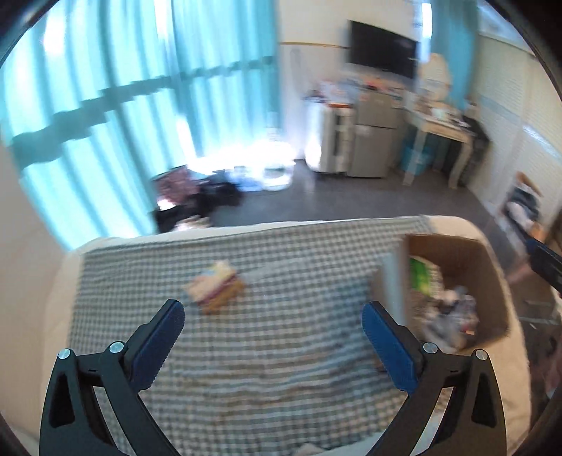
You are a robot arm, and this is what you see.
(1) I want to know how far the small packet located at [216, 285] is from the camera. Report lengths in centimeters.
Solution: 42.1
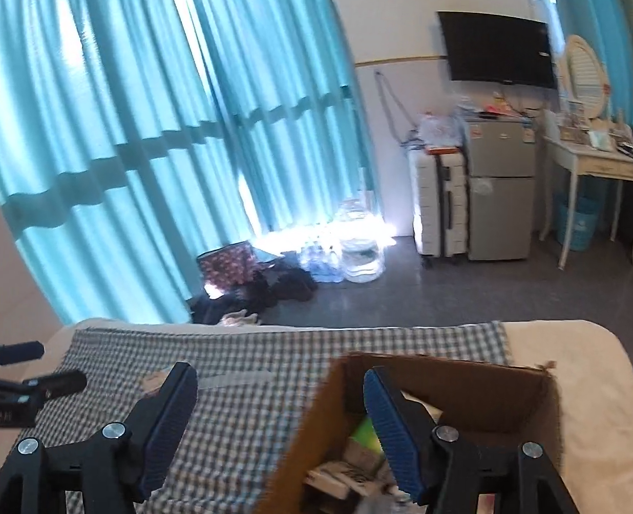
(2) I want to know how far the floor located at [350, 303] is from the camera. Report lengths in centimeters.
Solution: 159.8
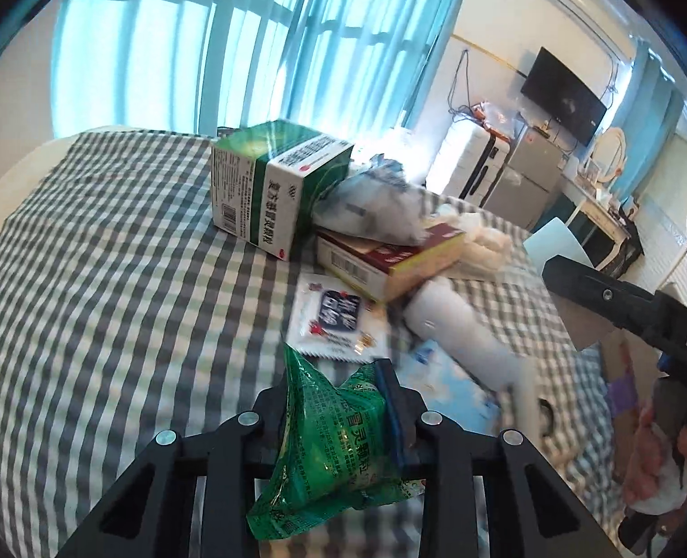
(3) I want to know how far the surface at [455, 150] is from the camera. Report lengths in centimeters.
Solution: 140.1
